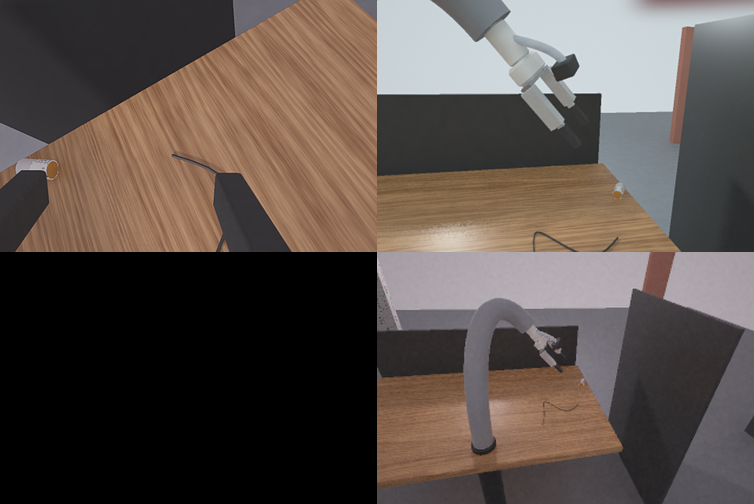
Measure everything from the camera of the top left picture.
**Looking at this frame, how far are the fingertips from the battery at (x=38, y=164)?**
around 30.0 centimetres

